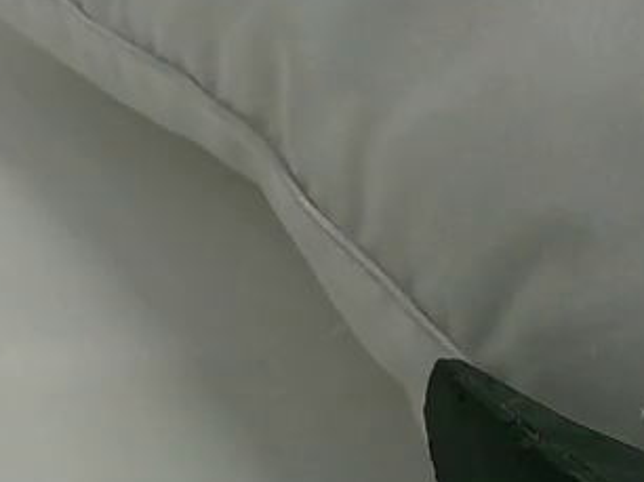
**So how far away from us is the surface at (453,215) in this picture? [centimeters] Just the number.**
14.8

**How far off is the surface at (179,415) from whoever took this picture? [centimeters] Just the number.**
22.7

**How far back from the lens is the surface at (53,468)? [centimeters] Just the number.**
21.4

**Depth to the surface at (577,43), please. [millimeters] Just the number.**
136

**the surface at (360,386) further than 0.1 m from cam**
yes

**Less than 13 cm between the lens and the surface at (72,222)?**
no

